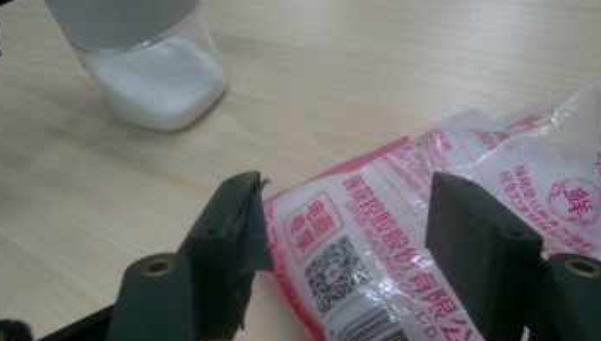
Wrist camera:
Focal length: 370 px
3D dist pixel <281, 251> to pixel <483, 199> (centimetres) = 9.3
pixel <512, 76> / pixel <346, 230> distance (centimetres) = 19.7
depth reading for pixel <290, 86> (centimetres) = 28.4
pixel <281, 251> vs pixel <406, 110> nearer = pixel <281, 251>
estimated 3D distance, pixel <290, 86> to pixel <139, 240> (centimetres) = 15.2
